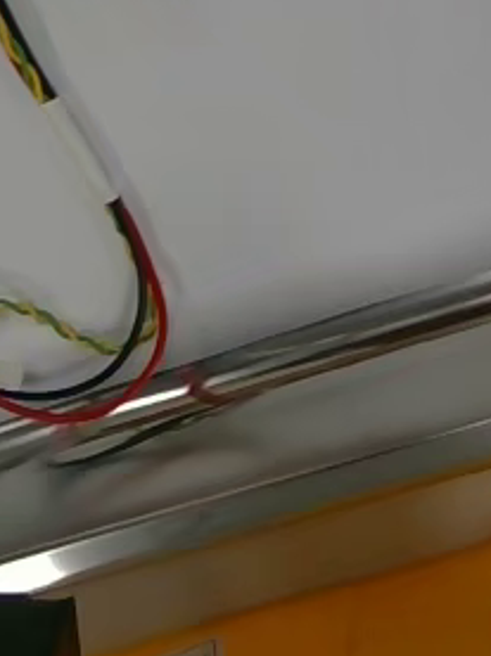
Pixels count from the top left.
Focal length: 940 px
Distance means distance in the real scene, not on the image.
The vector from pixel (221, 550) to pixel (77, 152) has a length of 0.107 m.
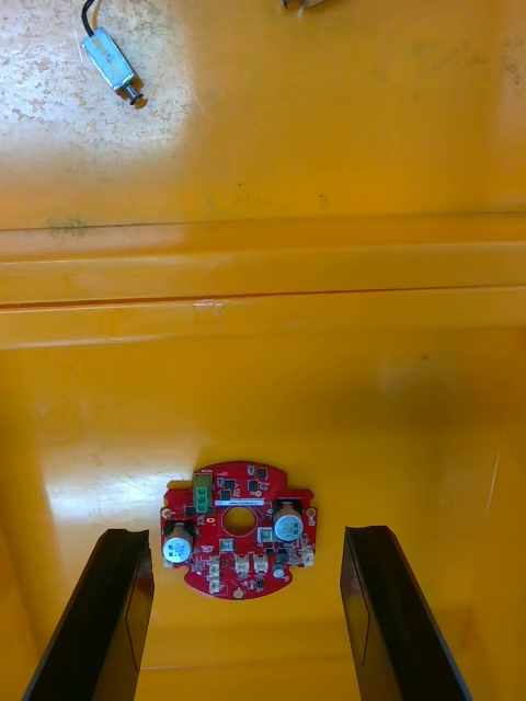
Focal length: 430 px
The vector from pixel (424, 211) to pixel (404, 91) has a length of 0.053 m.
